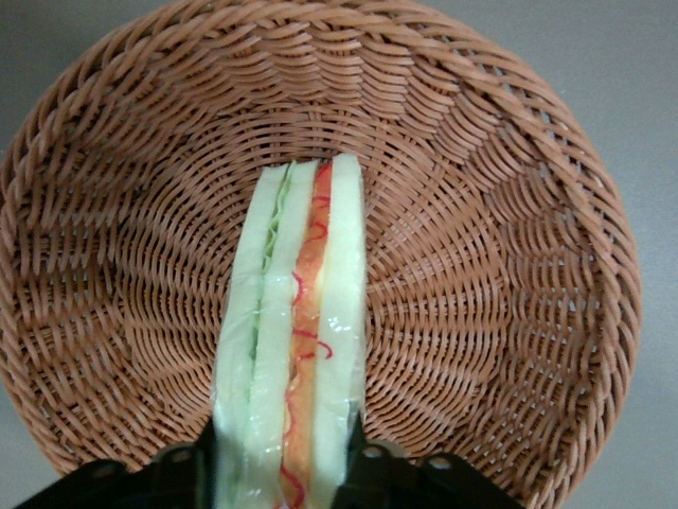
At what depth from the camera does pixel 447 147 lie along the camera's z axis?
19.0 cm

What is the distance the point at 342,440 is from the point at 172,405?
0.159 metres

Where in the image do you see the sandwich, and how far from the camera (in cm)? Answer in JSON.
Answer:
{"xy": [295, 339], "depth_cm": 13.9}

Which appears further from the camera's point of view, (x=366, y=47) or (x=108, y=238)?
(x=108, y=238)

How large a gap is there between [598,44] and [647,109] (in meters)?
0.040

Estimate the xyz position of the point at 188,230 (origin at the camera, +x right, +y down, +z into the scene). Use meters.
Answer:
(-0.081, -0.015, 0.216)

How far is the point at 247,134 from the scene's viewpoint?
20.1 cm

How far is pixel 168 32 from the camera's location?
15.2 centimetres

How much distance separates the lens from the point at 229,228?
215 mm

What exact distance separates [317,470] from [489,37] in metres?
0.200

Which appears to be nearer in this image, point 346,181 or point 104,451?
point 346,181

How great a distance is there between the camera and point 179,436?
0.810 feet

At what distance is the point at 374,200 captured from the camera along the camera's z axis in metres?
0.204

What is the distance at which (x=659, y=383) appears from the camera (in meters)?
0.233

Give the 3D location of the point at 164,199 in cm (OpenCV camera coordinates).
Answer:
(-9.2, -3.1, 21.2)

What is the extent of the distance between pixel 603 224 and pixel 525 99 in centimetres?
5.7

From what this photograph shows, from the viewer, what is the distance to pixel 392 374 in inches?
8.95

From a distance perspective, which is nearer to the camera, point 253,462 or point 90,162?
point 253,462
